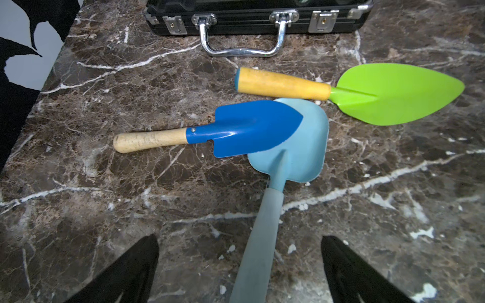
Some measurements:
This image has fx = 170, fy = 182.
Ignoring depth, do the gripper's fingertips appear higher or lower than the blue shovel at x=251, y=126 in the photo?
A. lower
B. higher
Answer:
A
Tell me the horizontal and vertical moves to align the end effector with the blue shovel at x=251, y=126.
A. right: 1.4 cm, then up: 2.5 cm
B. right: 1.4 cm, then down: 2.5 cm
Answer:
A
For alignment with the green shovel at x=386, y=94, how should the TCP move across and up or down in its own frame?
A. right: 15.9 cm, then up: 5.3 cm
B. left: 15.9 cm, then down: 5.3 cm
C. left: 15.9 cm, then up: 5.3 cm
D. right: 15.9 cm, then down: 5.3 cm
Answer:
A
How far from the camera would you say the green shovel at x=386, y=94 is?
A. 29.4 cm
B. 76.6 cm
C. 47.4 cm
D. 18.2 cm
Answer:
D
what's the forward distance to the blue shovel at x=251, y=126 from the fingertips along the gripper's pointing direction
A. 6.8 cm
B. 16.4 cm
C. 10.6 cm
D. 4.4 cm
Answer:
C
